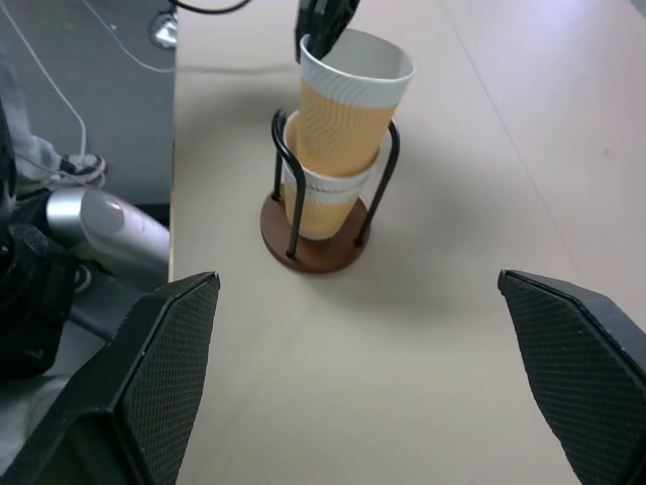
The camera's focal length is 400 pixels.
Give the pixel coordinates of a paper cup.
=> (320, 199)
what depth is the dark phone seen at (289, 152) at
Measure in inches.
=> This image doesn't seem to have a dark phone in it.
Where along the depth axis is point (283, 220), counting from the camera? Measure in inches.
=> Looks like 14.7 inches.
